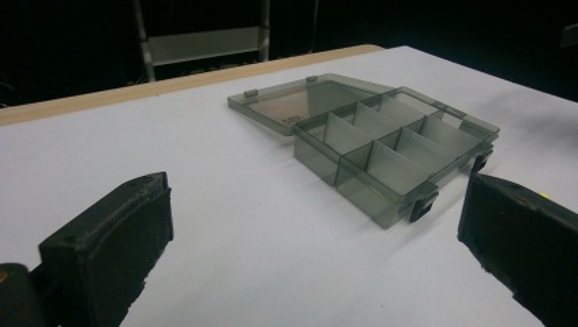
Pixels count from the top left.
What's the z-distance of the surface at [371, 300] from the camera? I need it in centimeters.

20.5cm

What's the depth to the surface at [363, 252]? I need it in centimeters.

23.5cm

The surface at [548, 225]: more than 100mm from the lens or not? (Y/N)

N

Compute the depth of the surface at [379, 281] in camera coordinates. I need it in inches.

8.6in

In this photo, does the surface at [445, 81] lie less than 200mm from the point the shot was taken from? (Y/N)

N

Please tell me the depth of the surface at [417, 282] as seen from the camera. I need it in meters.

0.219m

